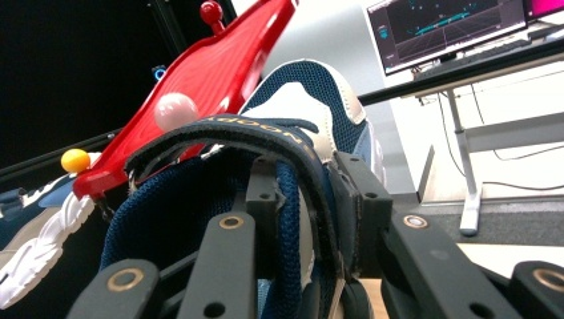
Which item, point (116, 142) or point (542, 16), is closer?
point (116, 142)

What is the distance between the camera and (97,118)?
1.20 meters

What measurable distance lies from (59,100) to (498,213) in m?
2.00

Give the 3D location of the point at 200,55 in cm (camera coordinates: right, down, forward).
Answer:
(-12.7, -16.3, 45.2)

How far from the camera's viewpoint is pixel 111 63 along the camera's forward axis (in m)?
1.29

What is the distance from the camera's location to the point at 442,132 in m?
1.93

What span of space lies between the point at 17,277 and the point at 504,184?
78.27 inches

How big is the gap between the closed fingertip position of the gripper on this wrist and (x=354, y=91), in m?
1.63

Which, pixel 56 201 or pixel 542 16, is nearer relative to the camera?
pixel 56 201

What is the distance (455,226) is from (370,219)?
162.7 centimetres

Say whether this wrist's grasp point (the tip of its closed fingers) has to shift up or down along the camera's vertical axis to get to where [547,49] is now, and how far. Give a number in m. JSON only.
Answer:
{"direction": "up", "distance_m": 0.284}

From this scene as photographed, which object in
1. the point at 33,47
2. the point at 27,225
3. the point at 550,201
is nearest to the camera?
the point at 27,225

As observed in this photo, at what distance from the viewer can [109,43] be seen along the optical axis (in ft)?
4.26

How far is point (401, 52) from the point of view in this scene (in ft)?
4.82

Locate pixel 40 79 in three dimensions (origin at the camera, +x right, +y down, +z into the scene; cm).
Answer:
(-90.5, -30.1, 107.9)

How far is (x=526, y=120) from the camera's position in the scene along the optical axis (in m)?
1.36

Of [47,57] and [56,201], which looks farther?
[47,57]

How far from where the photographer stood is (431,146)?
6.289 feet

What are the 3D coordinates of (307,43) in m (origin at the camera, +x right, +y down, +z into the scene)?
(0.152, -0.663, 1.651)

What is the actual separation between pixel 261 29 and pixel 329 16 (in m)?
1.42

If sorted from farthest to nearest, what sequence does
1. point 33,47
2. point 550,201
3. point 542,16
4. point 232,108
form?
point 550,201, point 542,16, point 33,47, point 232,108

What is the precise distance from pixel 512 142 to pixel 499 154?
19.29 inches

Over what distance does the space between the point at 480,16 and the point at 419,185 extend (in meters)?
0.93

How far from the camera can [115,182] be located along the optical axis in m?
0.31

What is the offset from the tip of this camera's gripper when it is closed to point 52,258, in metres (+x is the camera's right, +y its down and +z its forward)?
(-0.310, 0.125, 0.266)

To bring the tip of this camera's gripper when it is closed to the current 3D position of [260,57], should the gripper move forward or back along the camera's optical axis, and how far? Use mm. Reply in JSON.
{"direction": "forward", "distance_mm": 165}

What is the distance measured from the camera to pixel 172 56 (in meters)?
1.53
